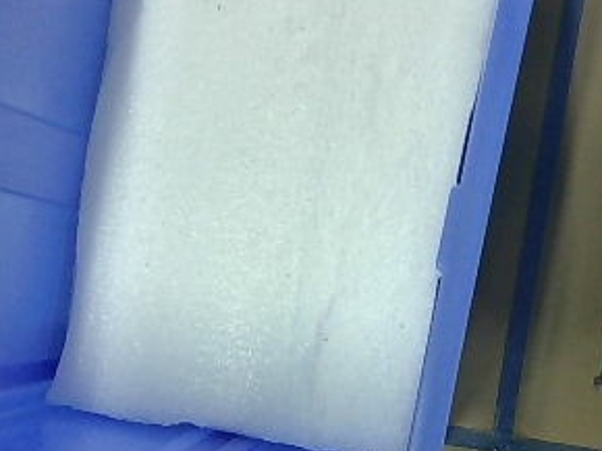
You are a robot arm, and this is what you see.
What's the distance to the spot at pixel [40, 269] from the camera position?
44.1 cm

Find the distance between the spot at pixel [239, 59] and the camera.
45.5 cm

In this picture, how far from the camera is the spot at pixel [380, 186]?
44.1 cm

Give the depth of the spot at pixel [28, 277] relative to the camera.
43.2 cm

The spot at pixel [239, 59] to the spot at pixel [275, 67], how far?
1.7 cm

